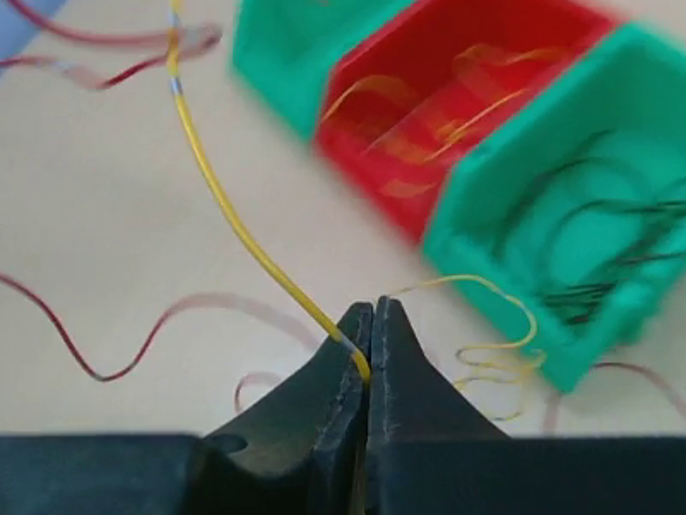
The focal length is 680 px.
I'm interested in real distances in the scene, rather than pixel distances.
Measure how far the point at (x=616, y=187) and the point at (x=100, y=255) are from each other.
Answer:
0.356 meters
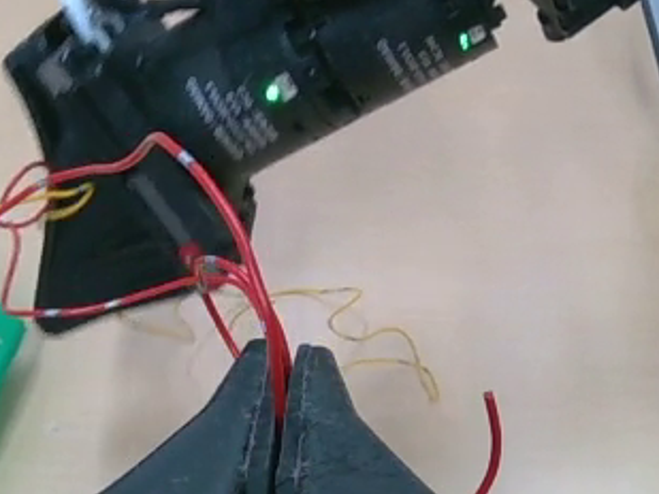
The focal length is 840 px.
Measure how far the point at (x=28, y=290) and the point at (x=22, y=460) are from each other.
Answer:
0.096 meters
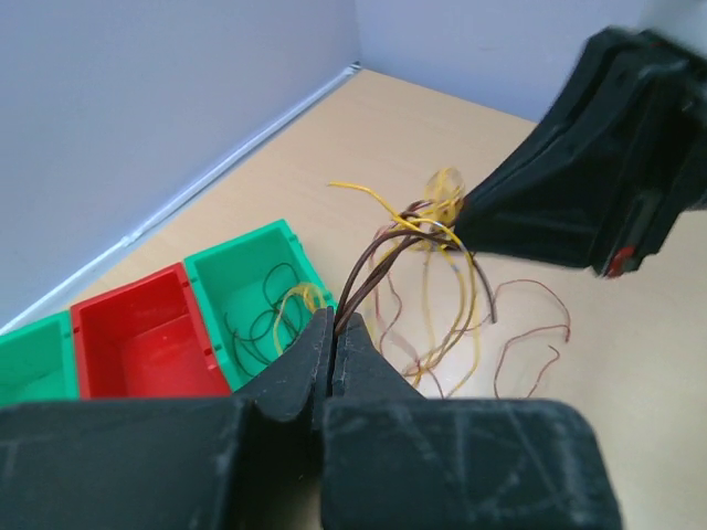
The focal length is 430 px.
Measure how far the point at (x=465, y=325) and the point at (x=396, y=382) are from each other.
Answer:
0.412 meters
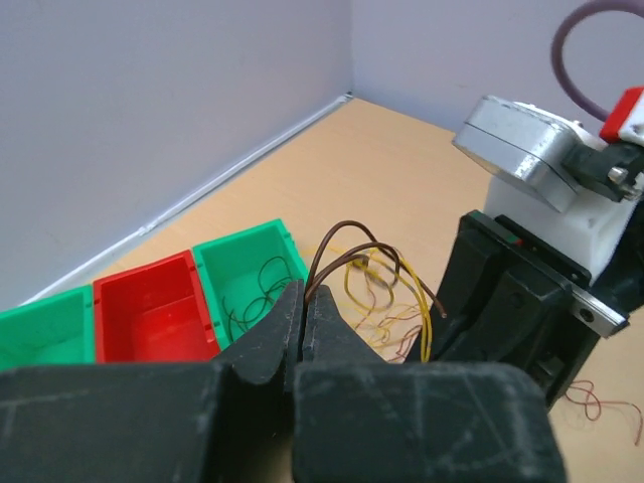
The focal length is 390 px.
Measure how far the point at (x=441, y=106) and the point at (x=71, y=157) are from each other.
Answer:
0.654 meters
